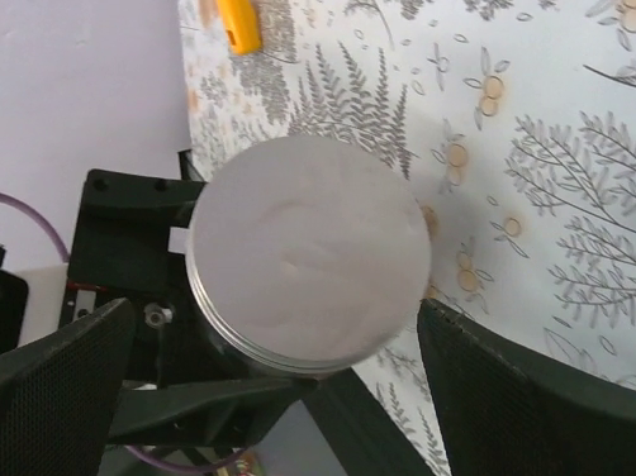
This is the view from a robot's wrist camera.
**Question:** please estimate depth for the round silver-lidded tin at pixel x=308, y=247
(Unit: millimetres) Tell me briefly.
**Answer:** Measured from the camera, the round silver-lidded tin at pixel x=308, y=247 is 167 millimetres away.

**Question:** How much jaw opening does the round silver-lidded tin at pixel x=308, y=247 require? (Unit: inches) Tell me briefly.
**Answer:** The real-world width of the round silver-lidded tin at pixel x=308, y=247 is close to 3.3 inches.

